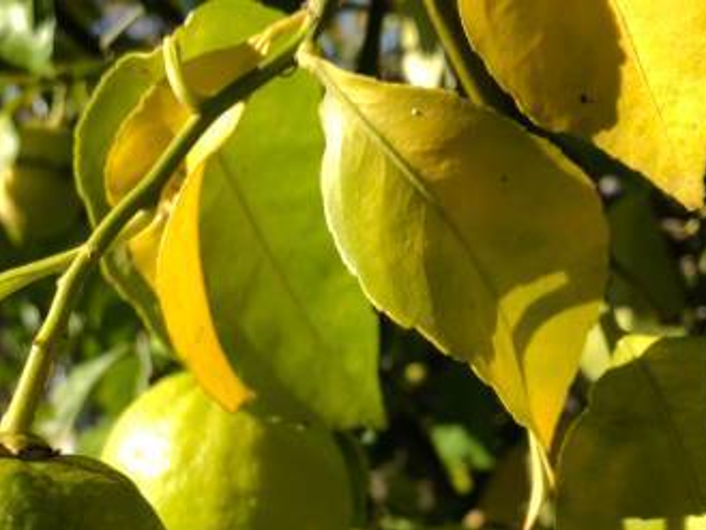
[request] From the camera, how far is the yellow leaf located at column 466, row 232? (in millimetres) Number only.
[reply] 344
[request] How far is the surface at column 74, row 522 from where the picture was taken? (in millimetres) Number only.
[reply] 339
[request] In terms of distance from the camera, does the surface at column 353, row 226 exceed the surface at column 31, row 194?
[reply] no
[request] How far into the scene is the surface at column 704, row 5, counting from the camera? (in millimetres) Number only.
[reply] 318
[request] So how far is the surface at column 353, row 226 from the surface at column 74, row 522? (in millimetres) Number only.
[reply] 70
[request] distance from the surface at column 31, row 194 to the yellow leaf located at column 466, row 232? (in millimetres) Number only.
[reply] 336
